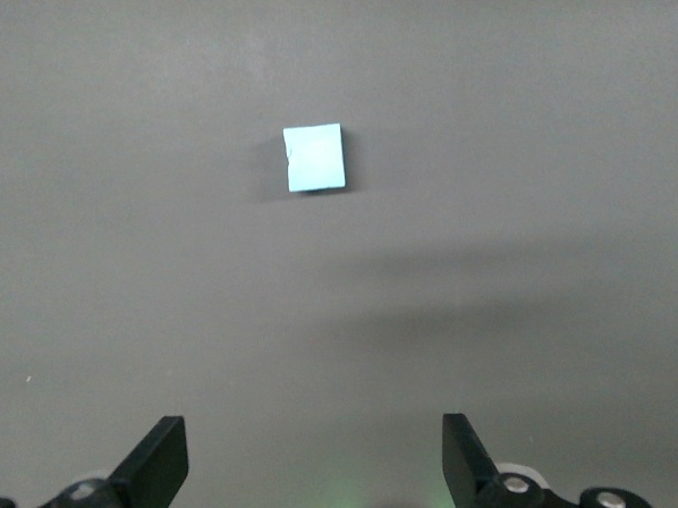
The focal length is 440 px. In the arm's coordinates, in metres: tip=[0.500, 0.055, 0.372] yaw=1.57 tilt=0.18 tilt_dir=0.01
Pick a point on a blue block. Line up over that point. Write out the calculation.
Blue block: pixel (315, 169)
Spot straight below the gripper: (333, 247)
Error right in the picture ≈ -0.016 m
Error up in the picture ≈ 0.092 m
Picture right, in the arm's axes = (cos(yaw), sin(yaw)) = (cos(1.57), sin(1.57)) = (0.001, 1.000)
Picture up, in the arm's axes = (-sin(yaw), cos(yaw)) = (-1.000, 0.001)
Move = error right × picture right + error up × picture up = -0.016 × (0.001, 1.000) + 0.092 × (-1.000, 0.001) = (-0.092, -0.016) m
New position = tip + move = (0.500, 0.055) + (-0.092, -0.016) = (0.408, 0.039) m
Length of the move = √((-0.092)² + (-0.016)²) = 0.093 m
Lined up before the move (within 0.02 m)? 0.093 ≥ 0.02, so no
